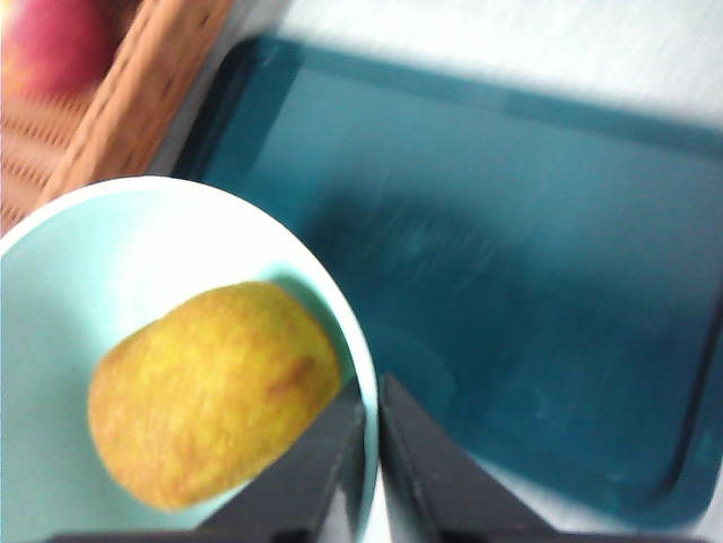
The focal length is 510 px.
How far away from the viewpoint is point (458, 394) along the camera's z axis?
0.212 m

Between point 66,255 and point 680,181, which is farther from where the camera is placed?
point 680,181

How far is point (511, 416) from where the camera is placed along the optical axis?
20.5cm

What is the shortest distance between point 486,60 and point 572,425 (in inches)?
6.72

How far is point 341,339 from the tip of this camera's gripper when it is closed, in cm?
1.8

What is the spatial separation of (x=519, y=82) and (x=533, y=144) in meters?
0.033

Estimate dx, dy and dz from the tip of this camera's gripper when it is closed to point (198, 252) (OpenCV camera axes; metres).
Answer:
(-0.051, -0.035, 0.024)

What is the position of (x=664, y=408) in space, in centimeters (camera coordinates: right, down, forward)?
(11.1, 5.3, 19.4)

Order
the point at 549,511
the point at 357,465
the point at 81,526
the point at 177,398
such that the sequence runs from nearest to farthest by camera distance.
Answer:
the point at 357,465
the point at 177,398
the point at 81,526
the point at 549,511

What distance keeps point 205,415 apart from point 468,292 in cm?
13.2

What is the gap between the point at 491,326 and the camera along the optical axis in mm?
216

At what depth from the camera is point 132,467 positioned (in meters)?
0.124

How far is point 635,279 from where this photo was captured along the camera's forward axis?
0.207 meters

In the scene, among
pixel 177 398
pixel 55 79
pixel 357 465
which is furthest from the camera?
pixel 55 79

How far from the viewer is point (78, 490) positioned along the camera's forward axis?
0.487ft

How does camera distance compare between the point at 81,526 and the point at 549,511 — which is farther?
the point at 549,511

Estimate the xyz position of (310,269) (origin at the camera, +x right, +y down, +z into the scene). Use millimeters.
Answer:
(-13, 0, 108)

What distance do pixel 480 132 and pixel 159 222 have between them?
6.16 inches

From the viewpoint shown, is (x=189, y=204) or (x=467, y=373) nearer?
(x=189, y=204)

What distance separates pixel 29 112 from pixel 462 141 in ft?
0.812

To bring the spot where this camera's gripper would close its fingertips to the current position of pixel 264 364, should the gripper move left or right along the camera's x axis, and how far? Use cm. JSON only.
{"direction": "left", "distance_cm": 2.7}

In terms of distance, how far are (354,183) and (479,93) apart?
2.87 inches

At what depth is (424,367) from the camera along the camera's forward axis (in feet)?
0.715

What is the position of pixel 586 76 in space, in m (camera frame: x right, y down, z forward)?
(0.099, -0.089, 0.234)

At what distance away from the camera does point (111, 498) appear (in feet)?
0.501

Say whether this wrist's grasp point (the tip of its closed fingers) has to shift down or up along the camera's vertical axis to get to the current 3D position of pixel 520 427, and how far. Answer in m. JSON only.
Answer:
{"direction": "down", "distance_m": 0.033}

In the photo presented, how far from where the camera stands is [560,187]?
8.78 inches
